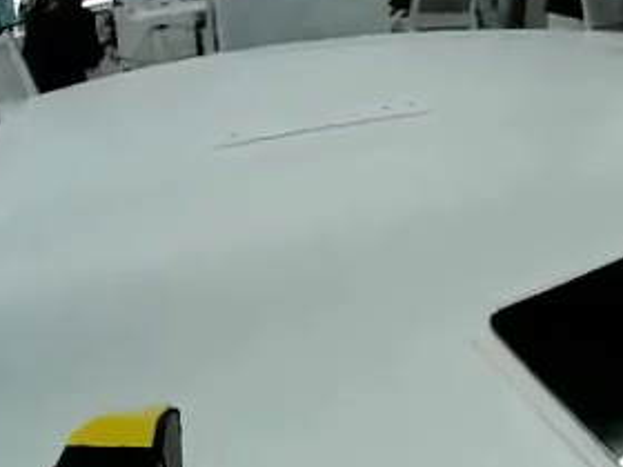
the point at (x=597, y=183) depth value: 0.396 metres
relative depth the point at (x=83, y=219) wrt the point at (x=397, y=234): 0.100 metres
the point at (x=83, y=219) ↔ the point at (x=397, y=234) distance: 0.330 metres
